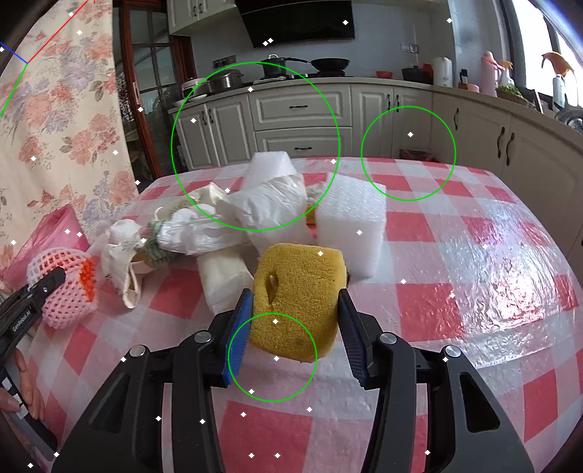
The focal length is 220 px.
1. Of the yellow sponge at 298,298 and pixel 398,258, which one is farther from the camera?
Pixel 398,258 lies farther out.
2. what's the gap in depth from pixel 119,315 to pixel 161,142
By about 1594 millimeters.
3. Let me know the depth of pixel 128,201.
It's 637 millimeters away.
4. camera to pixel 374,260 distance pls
170 millimeters.
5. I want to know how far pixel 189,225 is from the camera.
I'd estimate 181 millimeters.
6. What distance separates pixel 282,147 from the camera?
Close to 1626 millimeters.
